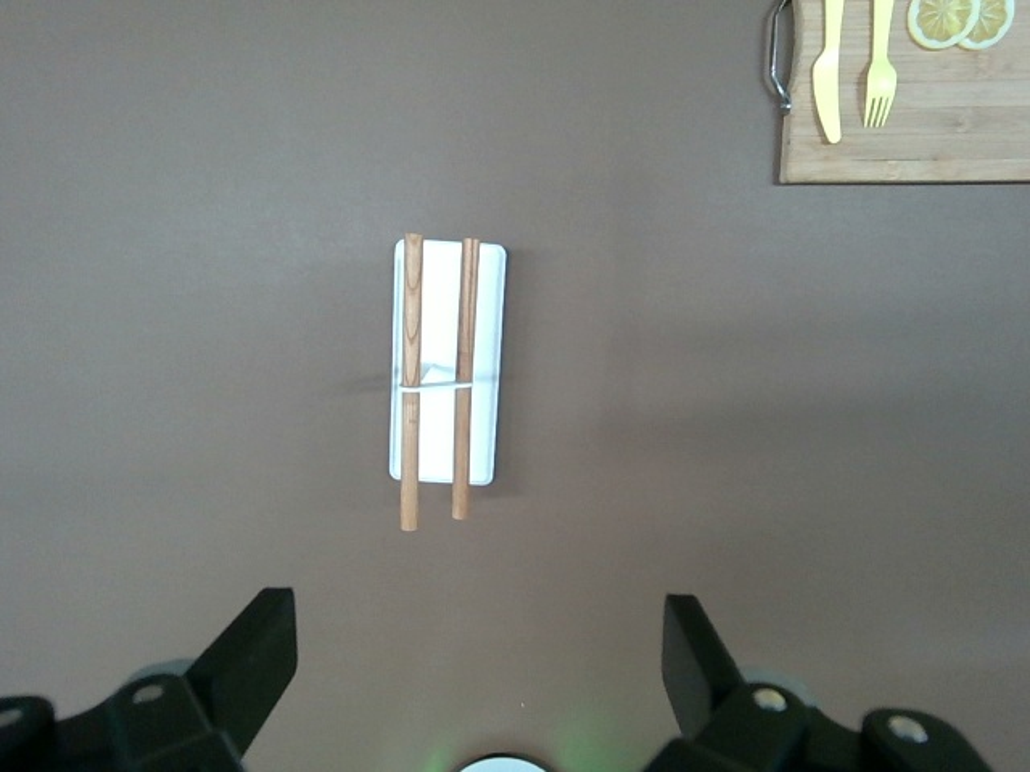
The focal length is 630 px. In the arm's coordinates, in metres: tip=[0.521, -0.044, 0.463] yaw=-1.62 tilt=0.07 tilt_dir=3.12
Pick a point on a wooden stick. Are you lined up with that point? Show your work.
Wooden stick: at (412, 242)
Going straight down, the gripper lands at: (509, 383)
Offset right in the image ≈ -0.067 m
Offset up in the image ≈ 0.129 m
Image right, in the arm's axes = (cos(yaw), sin(yaw)) = (cos(-1.62), sin(-1.62)) = (-0.049, -0.999)
Image up, in the arm's axes = (-sin(yaw), cos(yaw)) = (0.999, -0.049)
Move = offset right × image right + offset up × image up = -0.067 × (-0.049, -0.999) + 0.129 × (0.999, -0.049) = (0.132, 0.061) m
New position = tip + move = (0.521, -0.044) + (0.132, 0.061) = (0.653, 0.017) m
Length of the move = √(0.132² + 0.061²) = 0.145 m
Lined up (within 0.02 m)? 0.145 ≥ 0.02, so no
